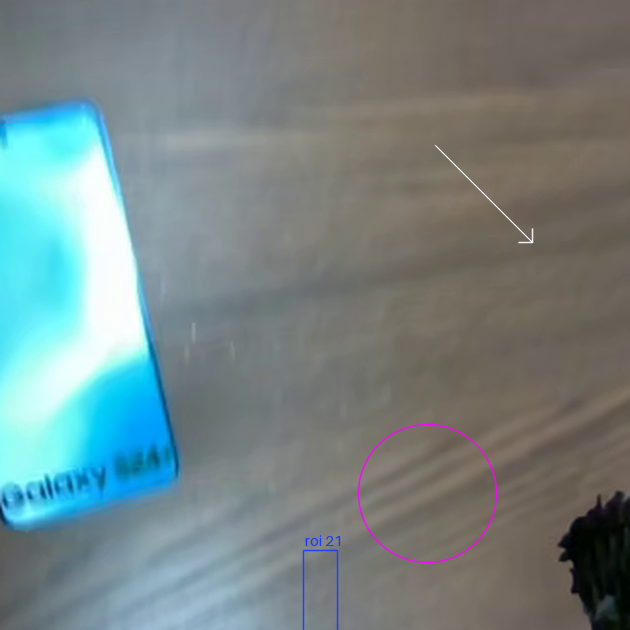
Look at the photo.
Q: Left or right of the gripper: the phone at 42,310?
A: left
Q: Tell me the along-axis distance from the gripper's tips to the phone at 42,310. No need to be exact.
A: 152 mm
